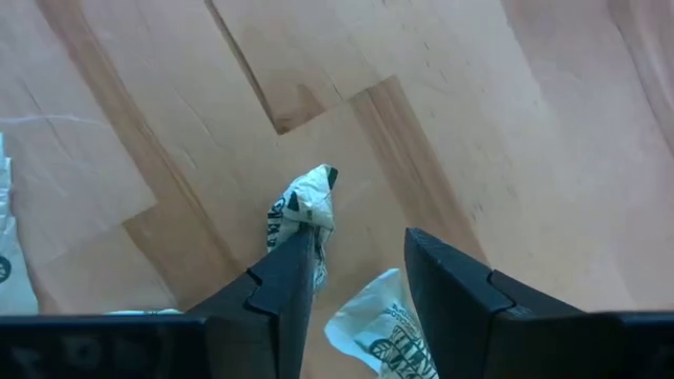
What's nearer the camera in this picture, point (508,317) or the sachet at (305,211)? Pretty sure it's point (508,317).
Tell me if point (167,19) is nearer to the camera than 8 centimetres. no
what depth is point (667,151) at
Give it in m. Depth: 0.125 metres.
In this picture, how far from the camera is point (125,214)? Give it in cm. 10.7 centimetres, roughly.
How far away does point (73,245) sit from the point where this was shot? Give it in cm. About 10.6 centimetres.
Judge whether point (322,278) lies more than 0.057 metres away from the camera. yes
